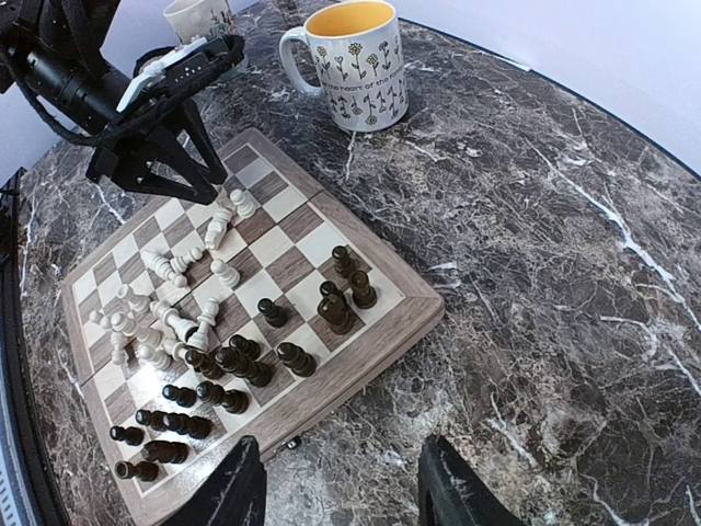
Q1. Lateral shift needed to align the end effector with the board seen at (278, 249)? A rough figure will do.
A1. left 5 cm

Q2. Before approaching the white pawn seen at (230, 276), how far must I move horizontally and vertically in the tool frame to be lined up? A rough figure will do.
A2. left 9 cm / down 4 cm

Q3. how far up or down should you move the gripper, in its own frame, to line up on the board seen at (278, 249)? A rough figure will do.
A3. down 3 cm

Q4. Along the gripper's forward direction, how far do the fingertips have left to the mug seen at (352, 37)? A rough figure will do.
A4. 27 cm

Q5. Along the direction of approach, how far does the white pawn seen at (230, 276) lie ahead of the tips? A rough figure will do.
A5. 19 cm

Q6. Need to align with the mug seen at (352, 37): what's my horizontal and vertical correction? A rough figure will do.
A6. right 1 cm / up 14 cm

